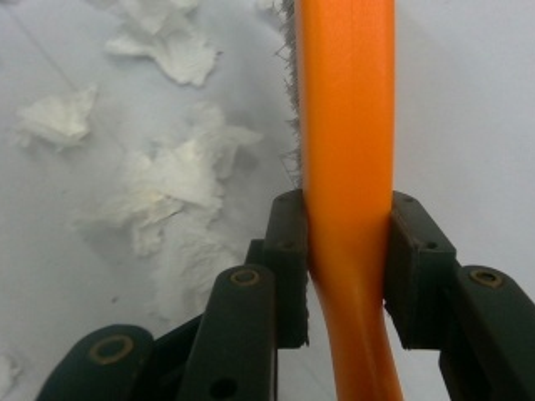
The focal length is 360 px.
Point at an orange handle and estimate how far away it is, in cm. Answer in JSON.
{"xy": [343, 27], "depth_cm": 7.8}
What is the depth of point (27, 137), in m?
0.180
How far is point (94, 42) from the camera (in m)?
0.193
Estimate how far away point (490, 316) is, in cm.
6.0
